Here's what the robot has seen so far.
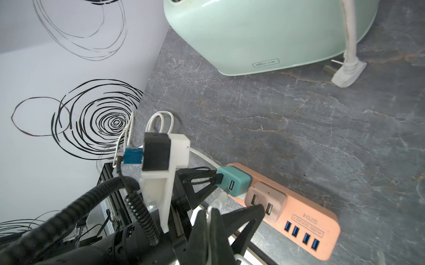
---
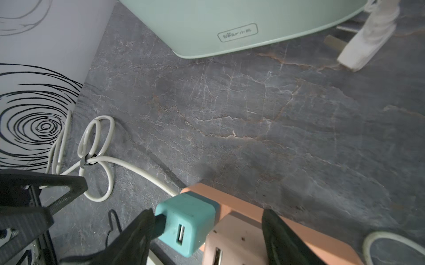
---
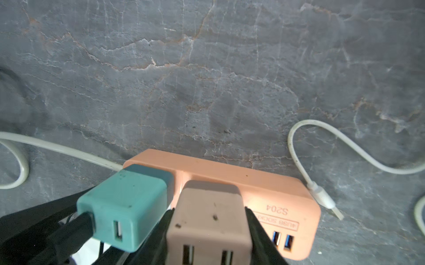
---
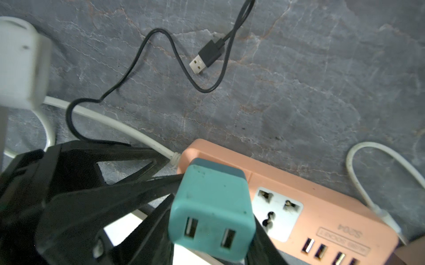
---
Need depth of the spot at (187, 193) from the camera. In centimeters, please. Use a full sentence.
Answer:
The camera sees the spot at (187, 193) at a depth of 7 cm.
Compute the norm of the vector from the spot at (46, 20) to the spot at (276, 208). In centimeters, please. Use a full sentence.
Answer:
distance from the spot at (46, 20) to the spot at (276, 208) is roughly 29 cm
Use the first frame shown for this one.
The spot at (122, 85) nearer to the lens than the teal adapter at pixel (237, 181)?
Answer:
no
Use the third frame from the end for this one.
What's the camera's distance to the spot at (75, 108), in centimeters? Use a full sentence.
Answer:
As far as I can tell, the spot at (75, 108) is 39 cm from the camera.
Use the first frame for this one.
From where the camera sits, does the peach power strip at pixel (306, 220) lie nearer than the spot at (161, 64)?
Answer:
yes
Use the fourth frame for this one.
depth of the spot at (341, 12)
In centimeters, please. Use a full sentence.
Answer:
The spot at (341, 12) has a depth from the camera of 11 cm.
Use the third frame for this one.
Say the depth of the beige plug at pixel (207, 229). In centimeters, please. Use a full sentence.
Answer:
From where the picture was taken, the beige plug at pixel (207, 229) is about 7 cm away.
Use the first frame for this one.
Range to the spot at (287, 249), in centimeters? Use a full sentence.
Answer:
The spot at (287, 249) is at a depth of 22 cm.
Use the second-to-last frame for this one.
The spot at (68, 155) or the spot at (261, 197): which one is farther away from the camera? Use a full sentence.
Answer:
As for the spot at (68, 155) and the spot at (261, 197), the farther away is the spot at (68, 155).
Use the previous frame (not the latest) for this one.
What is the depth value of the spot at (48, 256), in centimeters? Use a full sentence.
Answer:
From where the picture was taken, the spot at (48, 256) is about 7 cm away.
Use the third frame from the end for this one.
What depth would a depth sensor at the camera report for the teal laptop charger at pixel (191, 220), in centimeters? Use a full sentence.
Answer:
The teal laptop charger at pixel (191, 220) appears at a camera distance of 10 cm.
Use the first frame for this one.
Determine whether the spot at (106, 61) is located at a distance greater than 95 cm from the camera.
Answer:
no
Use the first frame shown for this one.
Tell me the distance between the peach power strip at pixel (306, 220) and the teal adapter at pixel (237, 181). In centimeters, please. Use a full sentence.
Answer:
In the real scene, the peach power strip at pixel (306, 220) and the teal adapter at pixel (237, 181) are separated by 9 cm, point to point.
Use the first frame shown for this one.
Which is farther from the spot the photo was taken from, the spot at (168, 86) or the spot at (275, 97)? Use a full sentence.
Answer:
Out of the spot at (168, 86) and the spot at (275, 97), the one further from the camera is the spot at (168, 86).
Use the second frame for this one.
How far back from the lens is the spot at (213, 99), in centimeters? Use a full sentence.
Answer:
The spot at (213, 99) sits 20 cm from the camera.
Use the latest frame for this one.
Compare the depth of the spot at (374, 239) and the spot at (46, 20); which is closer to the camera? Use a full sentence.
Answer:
When the spot at (374, 239) and the spot at (46, 20) are compared by distance to the camera, the closer is the spot at (374, 239).
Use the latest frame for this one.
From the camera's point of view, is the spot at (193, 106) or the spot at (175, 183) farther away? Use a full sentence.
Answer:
Checking the spot at (175, 183) against the spot at (193, 106), the farther from the camera turns out to be the spot at (193, 106).
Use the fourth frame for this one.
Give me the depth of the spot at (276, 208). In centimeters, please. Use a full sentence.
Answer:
In camera coordinates, the spot at (276, 208) has a depth of 11 cm.
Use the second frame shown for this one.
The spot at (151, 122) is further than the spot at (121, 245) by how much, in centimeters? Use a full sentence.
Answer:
The spot at (151, 122) is farther from the camera than the spot at (121, 245) by 18 cm.
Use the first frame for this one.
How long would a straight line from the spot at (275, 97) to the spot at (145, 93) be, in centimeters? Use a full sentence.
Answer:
The spot at (145, 93) lies at a distance from the spot at (275, 97) of about 43 cm.
